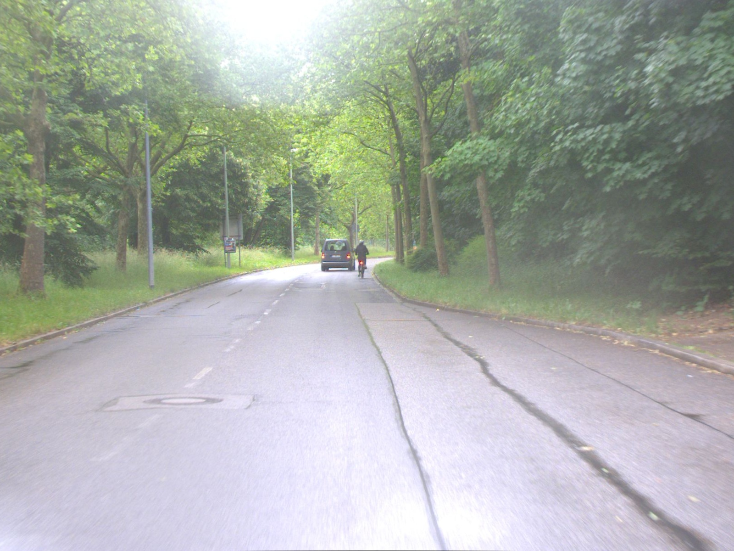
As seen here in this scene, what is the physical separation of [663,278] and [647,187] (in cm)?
620

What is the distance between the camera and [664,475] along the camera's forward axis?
10.6m

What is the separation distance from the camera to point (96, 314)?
32.6m

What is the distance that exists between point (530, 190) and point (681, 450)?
22599 mm

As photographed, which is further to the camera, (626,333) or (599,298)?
(599,298)

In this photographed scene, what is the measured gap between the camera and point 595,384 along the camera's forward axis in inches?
683

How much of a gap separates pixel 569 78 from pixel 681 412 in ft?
42.1

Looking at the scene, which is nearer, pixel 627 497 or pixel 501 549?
pixel 501 549

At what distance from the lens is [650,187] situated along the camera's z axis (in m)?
24.9

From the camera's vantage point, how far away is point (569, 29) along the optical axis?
28.8 metres

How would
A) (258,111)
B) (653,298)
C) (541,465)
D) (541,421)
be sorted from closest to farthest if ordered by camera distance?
(541,465) < (541,421) < (653,298) < (258,111)

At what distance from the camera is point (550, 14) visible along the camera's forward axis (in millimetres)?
29330

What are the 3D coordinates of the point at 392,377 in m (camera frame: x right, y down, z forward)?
(0.30, 1.19, 18.46)

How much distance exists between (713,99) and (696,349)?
349 cm

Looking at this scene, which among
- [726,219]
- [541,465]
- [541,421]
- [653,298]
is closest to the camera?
[541,465]

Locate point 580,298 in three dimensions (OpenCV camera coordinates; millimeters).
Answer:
(4410, 467, 32468)

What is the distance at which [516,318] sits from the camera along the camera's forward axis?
104ft

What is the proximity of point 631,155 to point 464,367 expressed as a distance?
6763 mm

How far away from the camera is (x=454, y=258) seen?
49.7 m

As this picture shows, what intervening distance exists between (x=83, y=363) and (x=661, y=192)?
9.58m

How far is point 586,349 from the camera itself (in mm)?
22903

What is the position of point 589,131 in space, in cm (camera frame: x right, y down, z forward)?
(395, -253, 2783)

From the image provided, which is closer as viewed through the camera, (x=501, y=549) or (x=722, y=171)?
(x=501, y=549)
